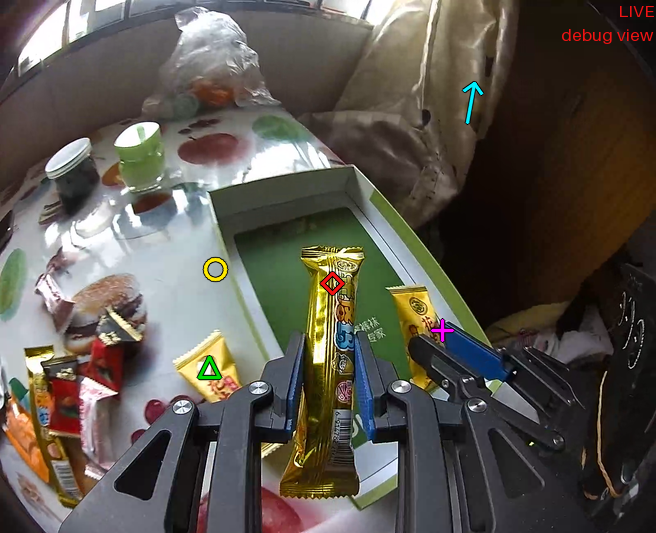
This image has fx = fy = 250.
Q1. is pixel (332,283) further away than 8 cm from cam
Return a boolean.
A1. True

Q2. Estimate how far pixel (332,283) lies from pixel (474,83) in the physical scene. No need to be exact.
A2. They're about 57 cm apart.

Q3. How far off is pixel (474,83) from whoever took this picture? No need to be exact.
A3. Somewhere near 35 cm.

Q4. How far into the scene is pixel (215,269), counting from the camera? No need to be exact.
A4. Roughly 19 cm.

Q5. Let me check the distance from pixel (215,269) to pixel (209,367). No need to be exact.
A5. 8 cm

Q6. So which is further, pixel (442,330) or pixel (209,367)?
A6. The farther one is pixel (442,330).

